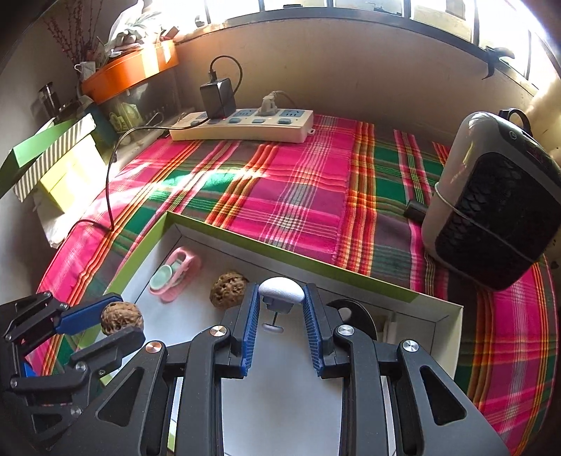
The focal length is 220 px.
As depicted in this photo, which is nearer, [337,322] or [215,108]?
[337,322]

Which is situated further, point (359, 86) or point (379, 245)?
point (359, 86)

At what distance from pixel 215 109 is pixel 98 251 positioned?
0.276 metres

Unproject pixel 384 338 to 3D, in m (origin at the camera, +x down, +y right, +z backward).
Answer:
(0.065, 0.067, -0.115)

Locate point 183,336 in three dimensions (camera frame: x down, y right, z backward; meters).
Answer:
(0.076, -0.072, -0.139)

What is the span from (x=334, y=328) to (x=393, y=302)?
2.73 inches

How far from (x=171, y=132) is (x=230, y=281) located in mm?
342

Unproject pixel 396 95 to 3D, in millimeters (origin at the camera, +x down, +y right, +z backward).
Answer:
(-257, 214, -291)

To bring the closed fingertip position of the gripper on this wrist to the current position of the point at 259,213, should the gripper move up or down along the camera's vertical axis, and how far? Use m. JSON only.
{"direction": "up", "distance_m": 0.058}

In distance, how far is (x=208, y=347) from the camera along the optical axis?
0.068 meters

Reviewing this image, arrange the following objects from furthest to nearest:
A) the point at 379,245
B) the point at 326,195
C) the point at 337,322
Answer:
the point at 326,195 > the point at 379,245 > the point at 337,322

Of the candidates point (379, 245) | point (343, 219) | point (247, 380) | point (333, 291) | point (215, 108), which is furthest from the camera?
point (215, 108)

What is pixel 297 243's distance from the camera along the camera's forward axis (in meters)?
0.182

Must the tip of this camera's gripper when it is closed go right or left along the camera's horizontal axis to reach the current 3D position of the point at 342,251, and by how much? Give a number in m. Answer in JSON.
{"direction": "right", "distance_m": 0.051}

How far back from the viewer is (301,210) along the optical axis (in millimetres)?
204

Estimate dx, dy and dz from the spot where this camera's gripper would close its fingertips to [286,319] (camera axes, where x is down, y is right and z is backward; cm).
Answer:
(2.1, 0.4, -1.3)

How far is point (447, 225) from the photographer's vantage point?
0.121 meters

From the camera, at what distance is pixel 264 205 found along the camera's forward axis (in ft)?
0.698

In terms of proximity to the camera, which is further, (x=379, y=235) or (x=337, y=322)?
(x=379, y=235)

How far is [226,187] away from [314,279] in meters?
0.150

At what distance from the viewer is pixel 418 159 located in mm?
252

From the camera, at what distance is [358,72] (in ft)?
0.959

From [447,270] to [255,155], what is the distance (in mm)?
262

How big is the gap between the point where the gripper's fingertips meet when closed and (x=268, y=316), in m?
0.027

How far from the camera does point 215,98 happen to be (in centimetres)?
28.3

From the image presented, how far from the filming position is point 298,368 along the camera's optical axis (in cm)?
12.2

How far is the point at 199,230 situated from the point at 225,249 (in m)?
0.027
